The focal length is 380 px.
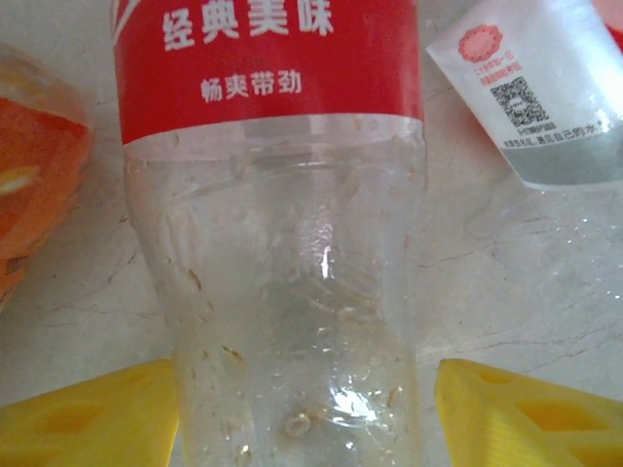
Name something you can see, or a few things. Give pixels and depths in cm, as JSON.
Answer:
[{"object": "red-labelled bottle", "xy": [273, 78], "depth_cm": 6.1}]

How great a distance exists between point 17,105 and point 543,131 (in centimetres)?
10.4

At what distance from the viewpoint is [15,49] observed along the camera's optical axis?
0.332 feet

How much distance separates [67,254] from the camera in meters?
0.109

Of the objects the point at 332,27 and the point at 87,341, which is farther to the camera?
the point at 87,341

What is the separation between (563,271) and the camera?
0.422 feet

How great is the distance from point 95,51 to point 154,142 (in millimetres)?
59

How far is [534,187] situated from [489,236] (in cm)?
2.4

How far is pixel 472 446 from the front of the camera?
7.5 cm

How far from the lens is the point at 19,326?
109 millimetres

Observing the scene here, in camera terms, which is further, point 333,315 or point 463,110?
point 463,110

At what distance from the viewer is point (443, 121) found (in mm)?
118

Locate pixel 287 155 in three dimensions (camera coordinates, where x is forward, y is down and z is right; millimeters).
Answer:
(65, -14, -3)

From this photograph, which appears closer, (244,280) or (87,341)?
(244,280)

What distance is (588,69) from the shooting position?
0.070 m

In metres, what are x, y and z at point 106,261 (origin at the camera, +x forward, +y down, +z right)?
(0.110, 0.008, -0.058)

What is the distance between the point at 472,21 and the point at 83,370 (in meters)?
0.138

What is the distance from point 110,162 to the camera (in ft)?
0.352
